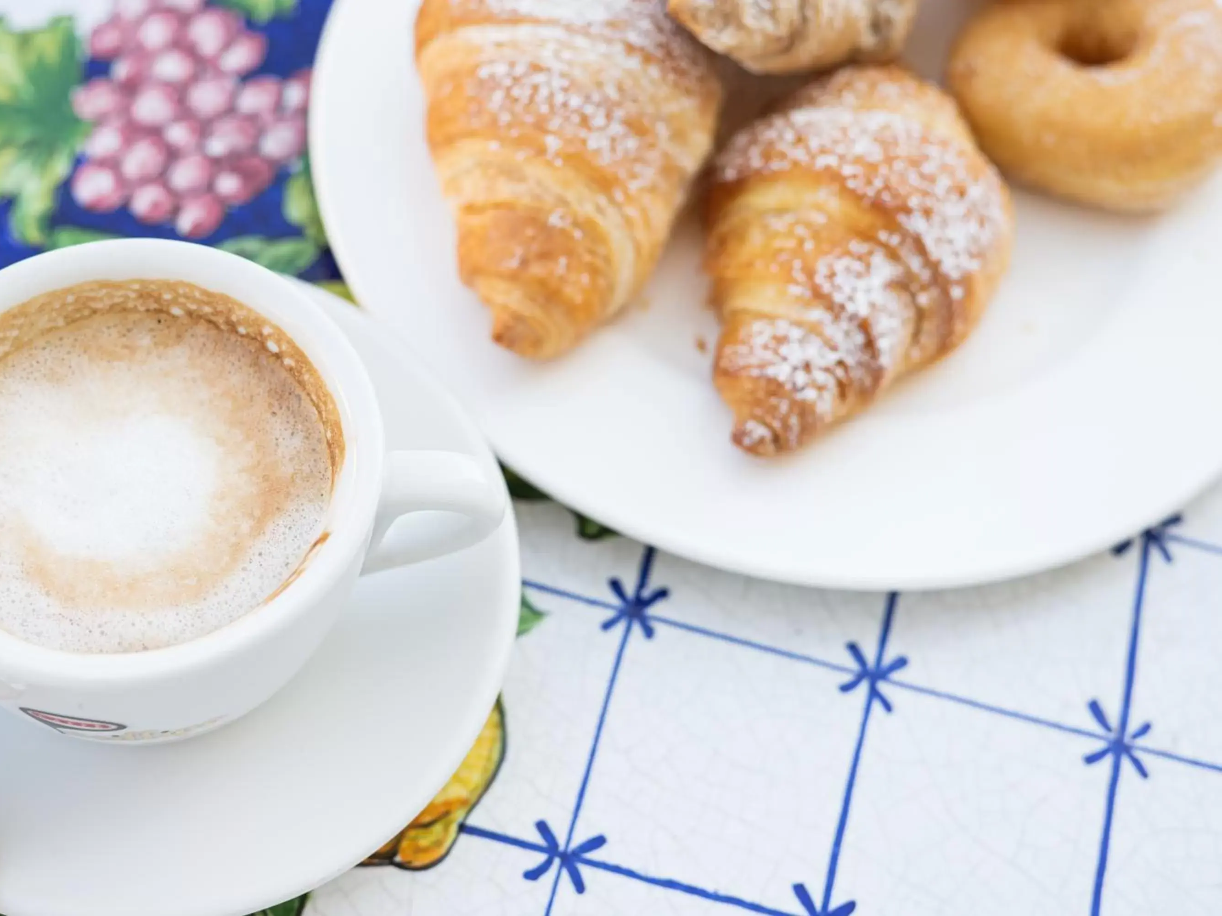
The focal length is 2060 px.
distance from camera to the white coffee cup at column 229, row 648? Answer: 34.4 centimeters
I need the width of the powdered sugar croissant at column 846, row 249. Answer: 6.5 centimeters
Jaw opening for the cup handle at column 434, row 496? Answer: 2.8 centimeters
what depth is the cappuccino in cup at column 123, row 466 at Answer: 36.7 centimeters
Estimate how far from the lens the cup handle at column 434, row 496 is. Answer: 36.4 centimeters
